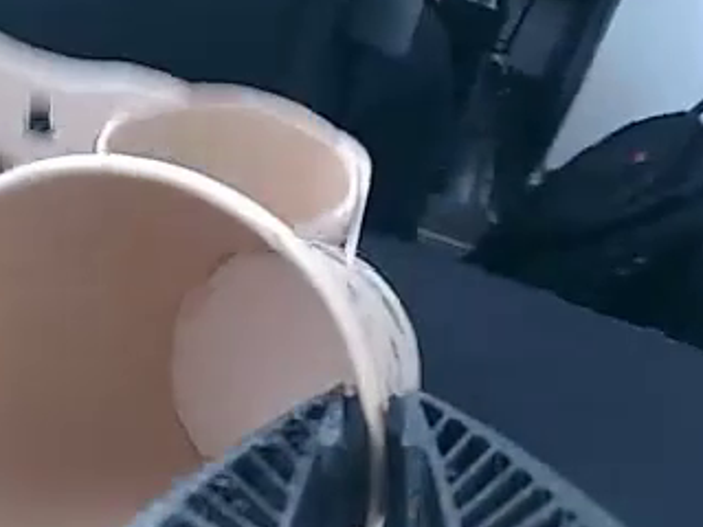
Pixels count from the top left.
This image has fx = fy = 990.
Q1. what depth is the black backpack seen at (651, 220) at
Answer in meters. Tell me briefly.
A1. I'd estimate 1.3 m.

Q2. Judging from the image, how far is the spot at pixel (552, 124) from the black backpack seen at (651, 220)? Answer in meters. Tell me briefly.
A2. Close to 0.4 m.

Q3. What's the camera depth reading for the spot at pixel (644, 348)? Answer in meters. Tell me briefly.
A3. 0.5 m or so.

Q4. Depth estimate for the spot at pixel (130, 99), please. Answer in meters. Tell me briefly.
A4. Depth: 0.3 m.

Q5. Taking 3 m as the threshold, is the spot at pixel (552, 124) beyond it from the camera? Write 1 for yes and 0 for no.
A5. 0

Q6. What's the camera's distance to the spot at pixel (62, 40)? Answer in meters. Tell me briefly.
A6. Looks like 0.7 m.

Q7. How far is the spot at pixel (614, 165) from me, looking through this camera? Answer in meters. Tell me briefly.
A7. It's roughly 1.4 m from the lens.

